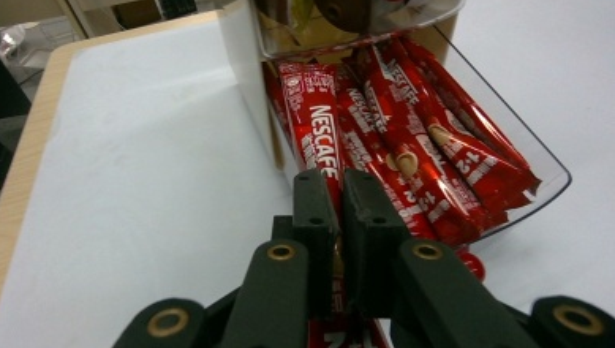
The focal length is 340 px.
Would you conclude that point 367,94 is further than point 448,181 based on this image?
Yes

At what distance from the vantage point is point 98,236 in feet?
0.768

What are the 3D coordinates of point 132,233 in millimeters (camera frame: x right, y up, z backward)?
(-121, -41, -234)

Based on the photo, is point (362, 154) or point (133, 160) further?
point (133, 160)

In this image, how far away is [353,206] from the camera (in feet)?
0.285

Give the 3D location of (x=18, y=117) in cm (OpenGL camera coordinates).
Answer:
(-109.4, 21.2, -127.8)

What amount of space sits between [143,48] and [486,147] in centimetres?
40.2

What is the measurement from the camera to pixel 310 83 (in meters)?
0.152

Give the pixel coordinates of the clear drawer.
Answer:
[541,163]

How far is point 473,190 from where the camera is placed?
0.180 metres

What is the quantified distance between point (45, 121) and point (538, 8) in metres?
0.576

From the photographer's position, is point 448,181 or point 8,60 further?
point 8,60

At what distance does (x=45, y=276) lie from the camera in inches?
8.56

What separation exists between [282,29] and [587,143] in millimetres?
246

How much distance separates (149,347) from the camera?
0.164 ft

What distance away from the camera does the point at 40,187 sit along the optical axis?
0.271m

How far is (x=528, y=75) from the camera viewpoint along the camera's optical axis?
32.1 centimetres

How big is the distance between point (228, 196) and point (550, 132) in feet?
0.838
